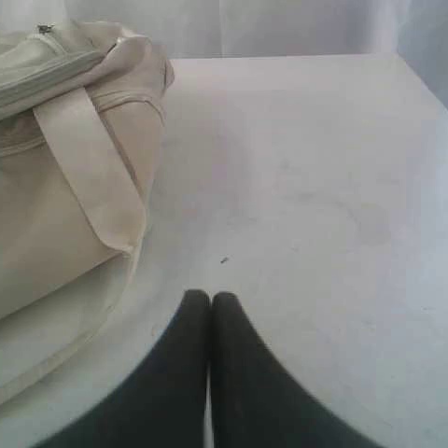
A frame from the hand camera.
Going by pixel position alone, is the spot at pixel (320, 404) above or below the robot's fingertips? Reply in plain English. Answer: In the photo, the spot at pixel (320, 404) is below the robot's fingertips.
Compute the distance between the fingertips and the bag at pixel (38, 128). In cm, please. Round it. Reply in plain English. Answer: Straight-line range from the fingertips to the bag: 21 centimetres.
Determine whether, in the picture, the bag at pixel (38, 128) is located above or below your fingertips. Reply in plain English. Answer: The bag at pixel (38, 128) appears above the fingertips in the picture.
